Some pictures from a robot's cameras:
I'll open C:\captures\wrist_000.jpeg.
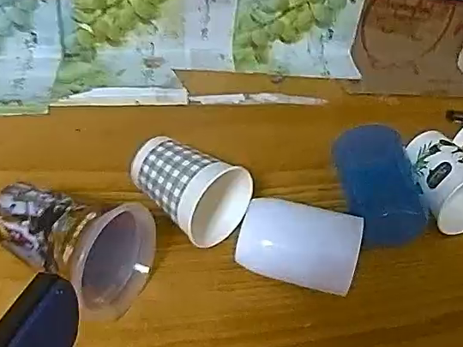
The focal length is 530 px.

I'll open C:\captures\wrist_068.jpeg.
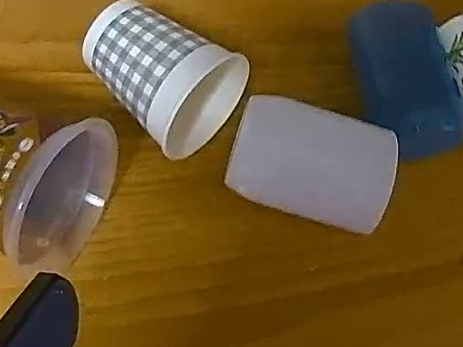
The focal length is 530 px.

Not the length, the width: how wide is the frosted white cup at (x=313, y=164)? 0.063 m
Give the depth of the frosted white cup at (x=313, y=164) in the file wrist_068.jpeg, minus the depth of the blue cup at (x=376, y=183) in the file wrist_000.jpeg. -0.156 m
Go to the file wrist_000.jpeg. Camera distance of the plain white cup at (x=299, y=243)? 0.376 m
